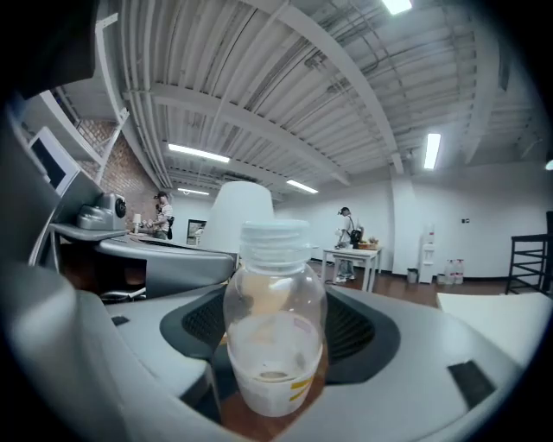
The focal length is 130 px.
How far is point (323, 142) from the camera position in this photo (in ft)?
7.966

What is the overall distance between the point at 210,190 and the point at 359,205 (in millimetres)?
5375

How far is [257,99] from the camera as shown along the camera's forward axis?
1542 millimetres

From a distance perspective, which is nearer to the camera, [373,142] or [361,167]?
[373,142]

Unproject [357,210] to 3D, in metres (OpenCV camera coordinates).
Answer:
(2.376, -0.296, 3.454)

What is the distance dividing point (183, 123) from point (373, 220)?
495.3 centimetres

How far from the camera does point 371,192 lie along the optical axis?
10.333 ft

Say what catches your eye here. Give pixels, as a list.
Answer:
- bottle [273, 319]

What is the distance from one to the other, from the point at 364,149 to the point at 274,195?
152.42 inches

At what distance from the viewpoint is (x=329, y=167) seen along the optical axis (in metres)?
2.987

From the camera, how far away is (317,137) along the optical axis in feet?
7.558

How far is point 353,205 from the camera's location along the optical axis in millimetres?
3544

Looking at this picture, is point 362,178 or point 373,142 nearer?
point 373,142

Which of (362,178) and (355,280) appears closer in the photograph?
(355,280)

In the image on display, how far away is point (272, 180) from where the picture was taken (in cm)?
397.8

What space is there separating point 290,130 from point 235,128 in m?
1.063

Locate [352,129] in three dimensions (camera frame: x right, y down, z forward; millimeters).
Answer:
(1388, -1671, 1895)

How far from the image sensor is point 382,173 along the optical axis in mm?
2881
